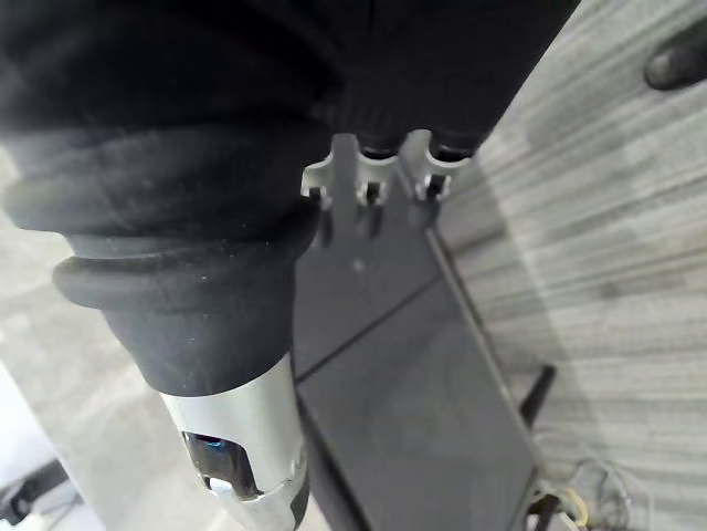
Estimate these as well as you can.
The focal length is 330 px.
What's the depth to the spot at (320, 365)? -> About 38.9 cm.
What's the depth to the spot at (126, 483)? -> About 26.1 cm.
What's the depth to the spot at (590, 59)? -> About 48.8 cm.
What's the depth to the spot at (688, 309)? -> About 53.1 cm.
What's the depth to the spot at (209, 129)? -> About 4.5 cm.
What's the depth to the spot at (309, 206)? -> About 6.8 cm.
